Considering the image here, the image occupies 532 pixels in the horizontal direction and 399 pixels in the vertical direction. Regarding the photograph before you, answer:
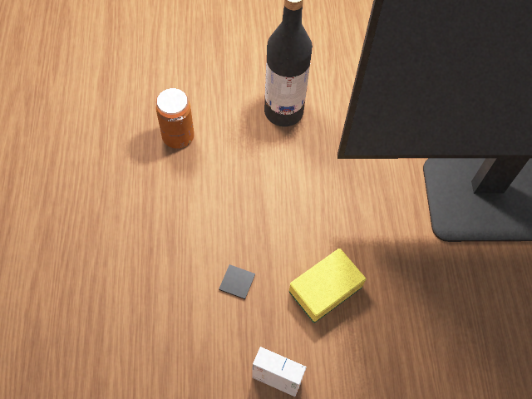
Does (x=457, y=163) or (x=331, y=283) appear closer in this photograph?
(x=331, y=283)

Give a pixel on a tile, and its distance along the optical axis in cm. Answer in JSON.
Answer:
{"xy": [237, 282], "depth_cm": 109.2}

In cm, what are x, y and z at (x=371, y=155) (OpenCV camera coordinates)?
(16.5, -7.0, 103.1)

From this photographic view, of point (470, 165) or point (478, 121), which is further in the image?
point (470, 165)

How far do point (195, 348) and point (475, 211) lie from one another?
1.777ft

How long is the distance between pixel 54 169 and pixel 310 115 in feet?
1.594

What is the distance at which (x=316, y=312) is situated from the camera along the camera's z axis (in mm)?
1035

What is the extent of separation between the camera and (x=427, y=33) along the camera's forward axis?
2.572 feet

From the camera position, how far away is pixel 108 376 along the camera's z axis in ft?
3.345

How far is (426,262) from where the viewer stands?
3.683ft

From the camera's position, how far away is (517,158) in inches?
42.06

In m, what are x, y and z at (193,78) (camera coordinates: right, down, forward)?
(-0.143, -0.238, 1.289)

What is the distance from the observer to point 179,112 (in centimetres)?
111.7

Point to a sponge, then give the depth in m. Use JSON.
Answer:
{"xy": [327, 285], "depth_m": 1.056}

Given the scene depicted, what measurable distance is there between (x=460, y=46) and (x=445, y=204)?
41.6 cm

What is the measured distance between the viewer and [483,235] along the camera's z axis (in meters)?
1.138

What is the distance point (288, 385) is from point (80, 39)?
0.811 meters

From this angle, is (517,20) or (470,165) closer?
(517,20)

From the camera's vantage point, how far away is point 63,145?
3.971 feet
